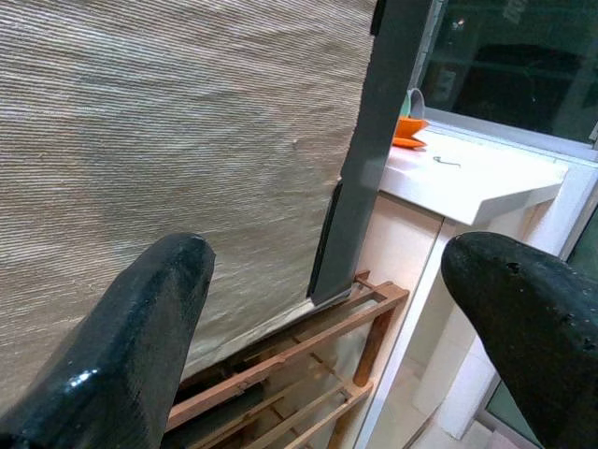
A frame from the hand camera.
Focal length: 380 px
Point (215, 133) — depth in cm? Roughly is fine.

22 centimetres

How much distance separates the camera from point (489, 310) in cm? Roughly is fine.

8 centimetres

how far between point (184, 56) and point (64, 311)
[cm] Roughly is fine.

15 centimetres

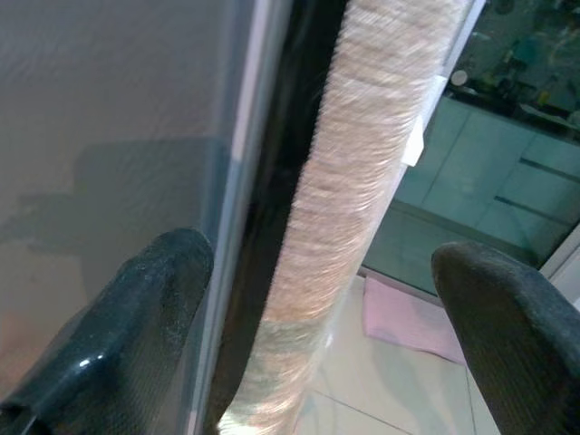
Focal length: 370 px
Point (158, 283) — depth in cm? Roughly is fine.

7 centimetres

How much distance separates the camera from point (565, 265) in cm? Roughly is fine.

114 centimetres

how far between point (237, 145) and point (364, 119)
[cm] Roughly is fine.

3 centimetres

